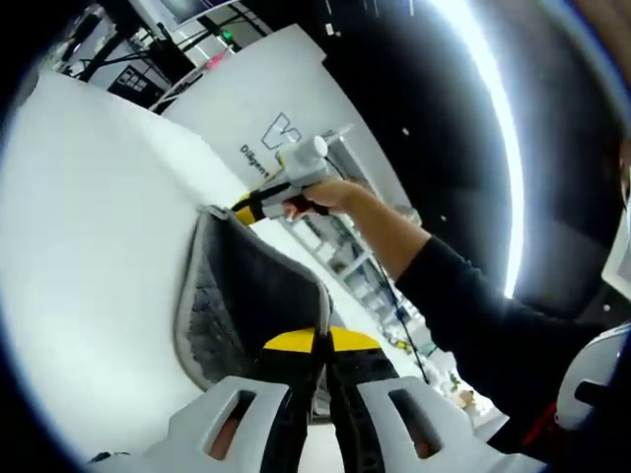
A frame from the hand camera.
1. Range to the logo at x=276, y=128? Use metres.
roughly 2.443 metres
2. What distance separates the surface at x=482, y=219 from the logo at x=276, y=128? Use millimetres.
roughly 3175 millimetres
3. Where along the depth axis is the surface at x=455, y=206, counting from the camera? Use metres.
roughly 2.744 metres
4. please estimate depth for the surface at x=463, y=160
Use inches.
roughly 78.9 inches
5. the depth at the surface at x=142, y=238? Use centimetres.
roughly 11.3 centimetres
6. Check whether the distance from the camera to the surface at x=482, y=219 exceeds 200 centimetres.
yes
